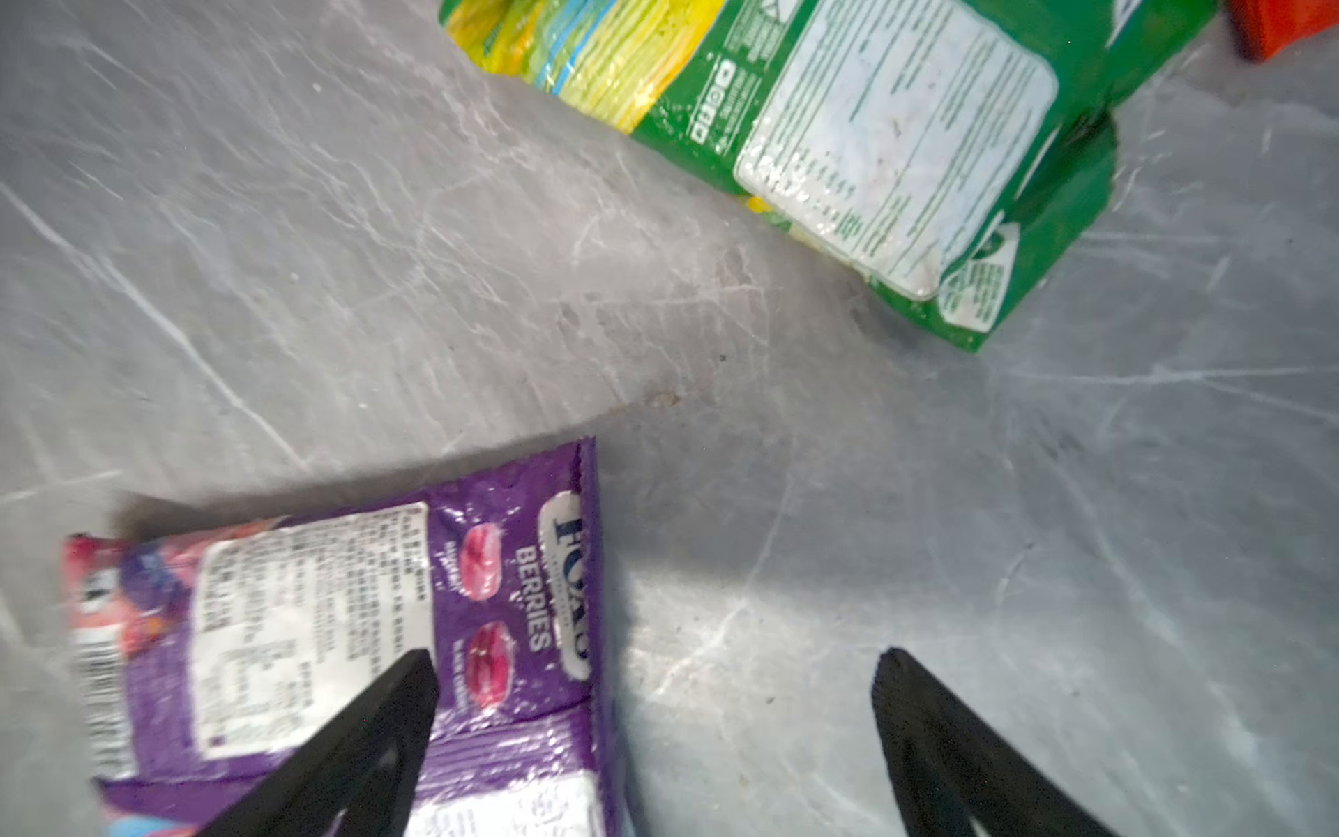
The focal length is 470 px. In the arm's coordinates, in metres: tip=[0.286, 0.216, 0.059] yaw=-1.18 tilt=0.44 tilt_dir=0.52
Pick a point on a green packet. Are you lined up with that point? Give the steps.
Green packet: pixel (909, 129)
Going straight down, the gripper lands at: (657, 579)
Gap right in the picture ≈ 0.059 m
Gap up in the picture ≈ 0.110 m
Picture right, in the arm's axes = (cos(yaw), sin(yaw)) = (cos(-1.18), sin(-1.18)) = (0.381, -0.925)
Picture up, in the arm's axes = (-sin(yaw), cos(yaw)) = (0.925, 0.381)
Move = gap right · picture right + gap up · picture up = 0.059 · (0.381, -0.925) + 0.110 · (0.925, 0.381) = (0.124, -0.013) m
Goal = tip + move = (0.286, 0.216) + (0.124, -0.013) = (0.410, 0.203) m
Distance to move = √(0.124² + (-0.013)²) = 0.125 m
Lined up (within 0.02 m)? 0.125 ≥ 0.02, so no
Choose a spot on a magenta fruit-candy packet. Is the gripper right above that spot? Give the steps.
Magenta fruit-candy packet: pixel (234, 629)
Going straight down, the gripper lands at: (657, 579)
Gap right in the picture ≈ -0.103 m
Gap up in the picture ≈ -0.001 m
Picture right, in the arm's axes = (cos(yaw), sin(yaw)) = (cos(-1.18), sin(-1.18)) = (0.381, -0.925)
Picture up, in the arm's axes = (-sin(yaw), cos(yaw)) = (0.925, 0.381)
Move = gap right · picture right + gap up · picture up = -0.103 · (0.381, -0.925) + (-0.001) · (0.925, 0.381) = (-0.040, 0.095) m
Goal = tip + move = (0.286, 0.216) + (-0.040, 0.095) = (0.246, 0.311) m
Distance to move = √((-0.040)² + 0.095²) = 0.103 m
Lined up (within 0.02 m)? 0.103 ≥ 0.02, so no
